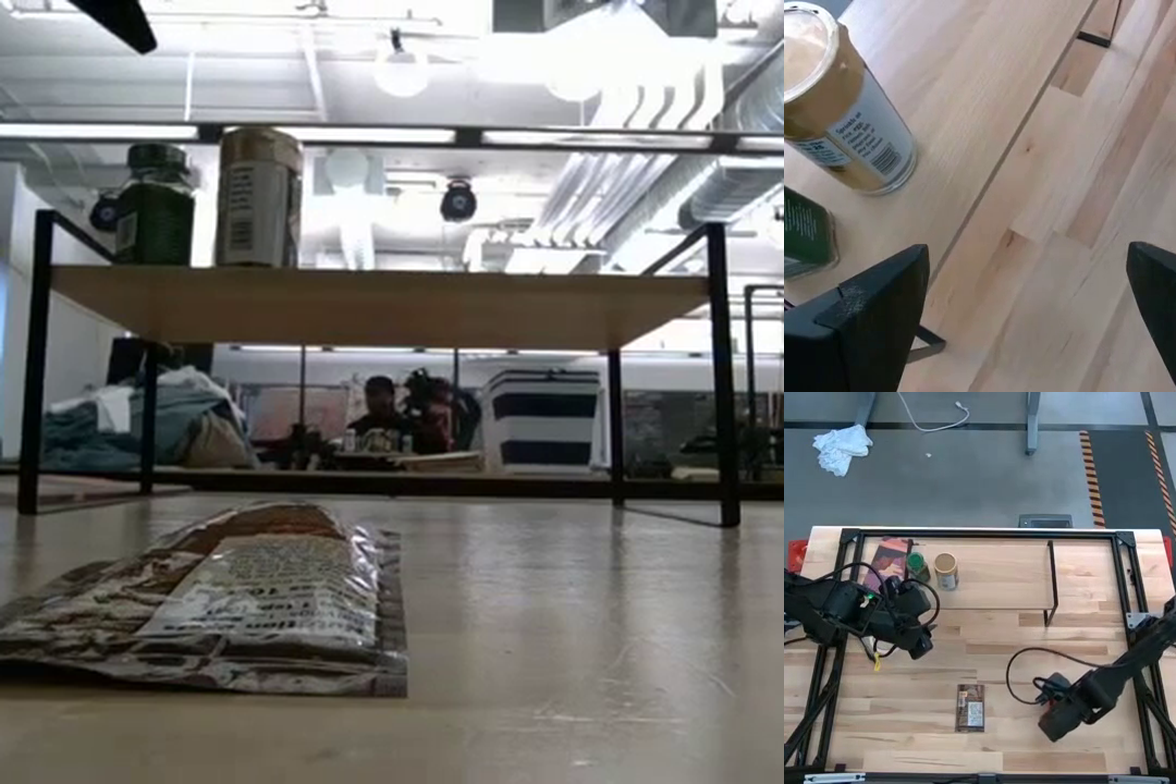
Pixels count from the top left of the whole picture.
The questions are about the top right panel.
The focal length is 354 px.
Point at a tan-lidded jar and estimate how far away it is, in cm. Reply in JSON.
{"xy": [816, 98], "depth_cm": 15.0}
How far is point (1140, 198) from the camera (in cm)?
37.2
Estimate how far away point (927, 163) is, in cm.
25.0
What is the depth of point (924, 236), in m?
0.232
